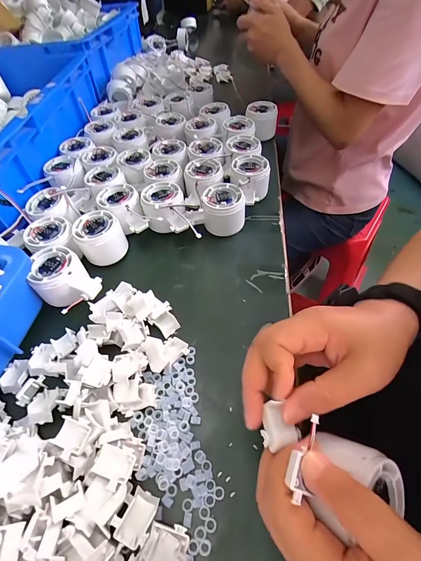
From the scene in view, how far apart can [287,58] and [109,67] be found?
408 mm

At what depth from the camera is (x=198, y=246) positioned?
396 millimetres

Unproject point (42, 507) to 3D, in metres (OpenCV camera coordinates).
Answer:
(-0.118, 0.160, 0.200)

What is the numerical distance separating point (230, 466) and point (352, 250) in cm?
75.9

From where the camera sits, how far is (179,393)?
0.898 ft

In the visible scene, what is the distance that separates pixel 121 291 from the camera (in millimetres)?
340

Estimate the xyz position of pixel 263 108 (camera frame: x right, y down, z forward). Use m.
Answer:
(0.102, -0.330, 0.542)

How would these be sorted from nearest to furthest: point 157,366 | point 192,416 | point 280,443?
point 280,443, point 192,416, point 157,366

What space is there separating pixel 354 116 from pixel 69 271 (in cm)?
56.5

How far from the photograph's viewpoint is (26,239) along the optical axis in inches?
13.82

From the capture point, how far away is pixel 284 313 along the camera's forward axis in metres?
0.320

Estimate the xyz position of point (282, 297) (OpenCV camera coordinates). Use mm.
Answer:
(85, 21, 336)

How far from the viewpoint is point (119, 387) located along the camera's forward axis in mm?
274

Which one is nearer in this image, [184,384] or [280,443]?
[280,443]

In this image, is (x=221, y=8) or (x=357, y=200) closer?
(x=357, y=200)

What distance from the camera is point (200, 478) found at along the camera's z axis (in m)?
0.233

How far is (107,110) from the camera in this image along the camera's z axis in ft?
1.835

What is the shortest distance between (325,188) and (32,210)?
24.78 inches

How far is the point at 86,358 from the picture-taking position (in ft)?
0.903

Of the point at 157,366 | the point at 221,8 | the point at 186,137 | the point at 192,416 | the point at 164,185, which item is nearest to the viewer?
the point at 192,416

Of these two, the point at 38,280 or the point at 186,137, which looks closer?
the point at 38,280

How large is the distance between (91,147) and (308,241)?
522 millimetres

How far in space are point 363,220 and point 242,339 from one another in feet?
1.956
